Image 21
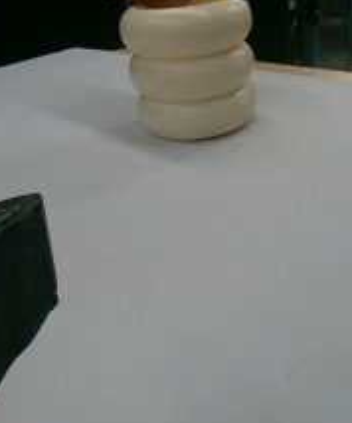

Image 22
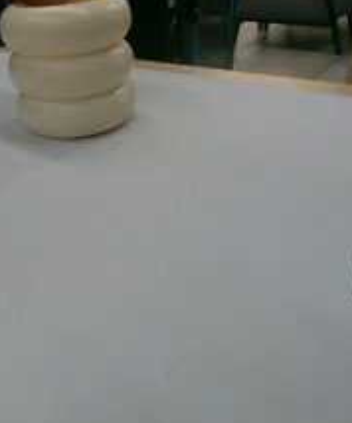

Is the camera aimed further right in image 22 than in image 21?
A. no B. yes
B. yes

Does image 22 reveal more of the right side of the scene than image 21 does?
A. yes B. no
A. yes

